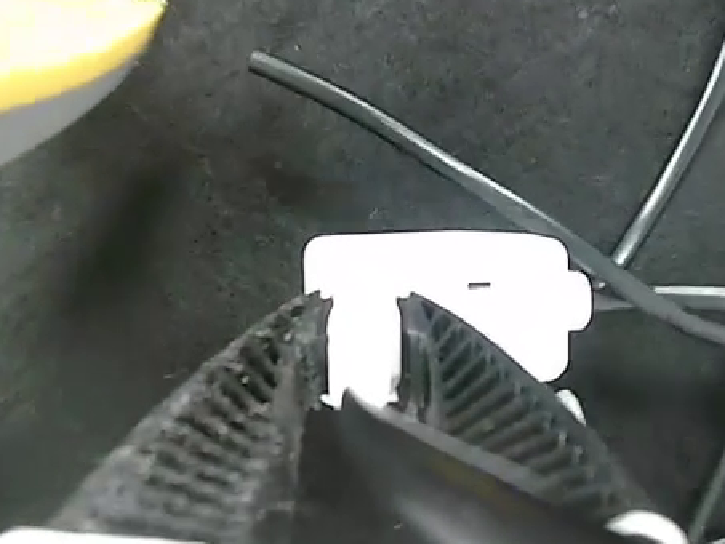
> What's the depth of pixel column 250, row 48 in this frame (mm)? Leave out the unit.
188
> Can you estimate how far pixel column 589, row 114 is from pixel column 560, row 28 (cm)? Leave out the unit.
2.4
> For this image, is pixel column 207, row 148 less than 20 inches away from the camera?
yes
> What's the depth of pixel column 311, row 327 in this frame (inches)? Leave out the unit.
4.9
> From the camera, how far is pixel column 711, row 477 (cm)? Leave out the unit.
18.8
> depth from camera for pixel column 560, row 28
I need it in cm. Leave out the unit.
18.4
